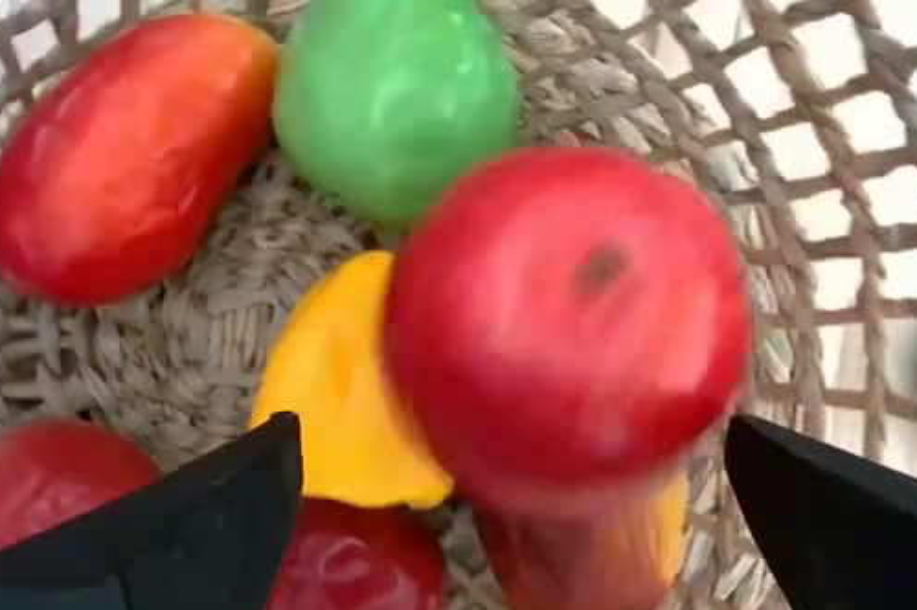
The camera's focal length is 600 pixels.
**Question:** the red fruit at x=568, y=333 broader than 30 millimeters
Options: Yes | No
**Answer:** Yes

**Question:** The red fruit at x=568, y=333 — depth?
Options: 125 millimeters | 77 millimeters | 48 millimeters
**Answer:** 125 millimeters

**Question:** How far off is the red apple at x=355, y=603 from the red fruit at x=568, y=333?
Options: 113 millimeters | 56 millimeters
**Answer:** 113 millimeters

